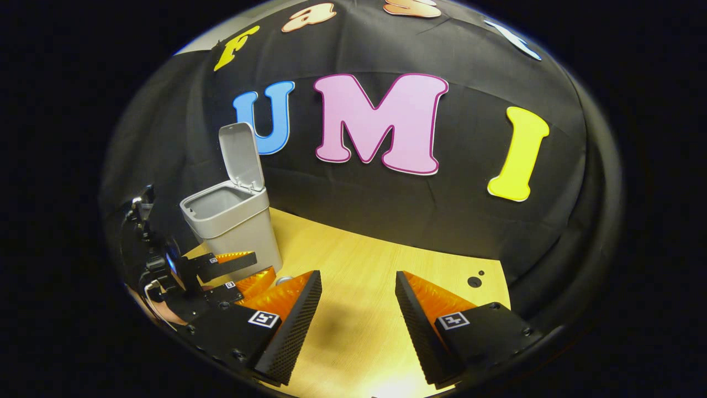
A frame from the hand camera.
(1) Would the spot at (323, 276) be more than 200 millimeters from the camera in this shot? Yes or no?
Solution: Yes
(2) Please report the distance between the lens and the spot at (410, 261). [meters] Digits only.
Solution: 0.564
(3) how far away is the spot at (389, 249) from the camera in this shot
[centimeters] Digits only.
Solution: 62.5
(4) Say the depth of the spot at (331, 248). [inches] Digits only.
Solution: 24.3
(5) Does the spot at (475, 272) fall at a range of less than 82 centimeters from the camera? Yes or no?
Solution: Yes
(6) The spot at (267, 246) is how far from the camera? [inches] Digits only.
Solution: 17.0
